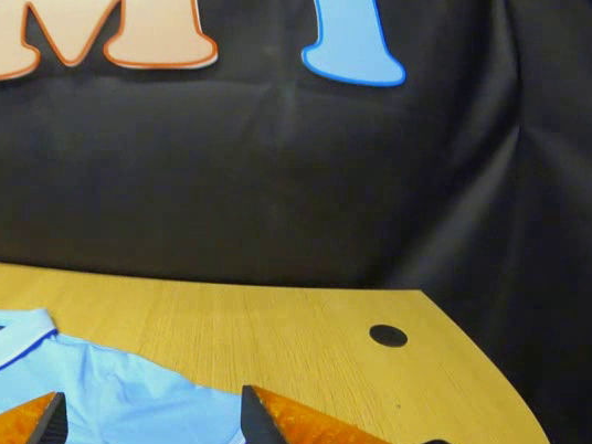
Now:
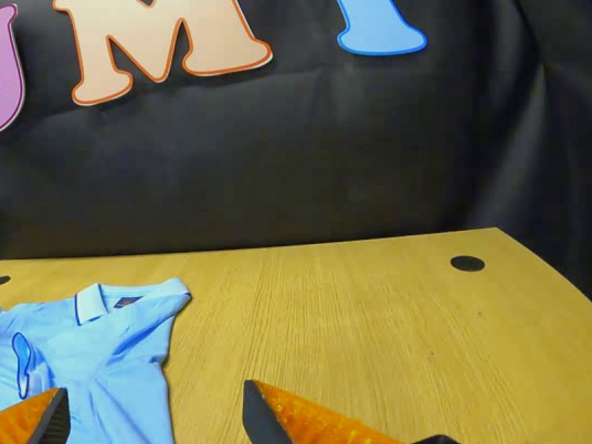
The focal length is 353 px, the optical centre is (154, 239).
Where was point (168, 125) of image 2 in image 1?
[71, 119]
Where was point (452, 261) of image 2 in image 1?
[371, 329]
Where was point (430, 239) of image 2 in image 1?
[348, 297]
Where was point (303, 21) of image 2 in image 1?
[267, 25]
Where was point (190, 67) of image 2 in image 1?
[112, 54]
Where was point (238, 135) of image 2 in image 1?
[148, 144]
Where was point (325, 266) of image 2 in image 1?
[221, 317]
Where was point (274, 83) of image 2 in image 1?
[210, 90]
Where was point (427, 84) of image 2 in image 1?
[390, 125]
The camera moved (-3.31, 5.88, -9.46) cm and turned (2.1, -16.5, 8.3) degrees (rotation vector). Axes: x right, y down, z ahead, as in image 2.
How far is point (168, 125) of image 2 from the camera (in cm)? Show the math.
Match in image 1: (71, 119)
Lens distortion: too large to triangulate
Estimated depth ≈ 57.4 cm
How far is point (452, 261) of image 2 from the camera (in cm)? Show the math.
Match in image 1: (371, 329)
Lens distortion: too large to triangulate
Estimated depth ≈ 38.0 cm
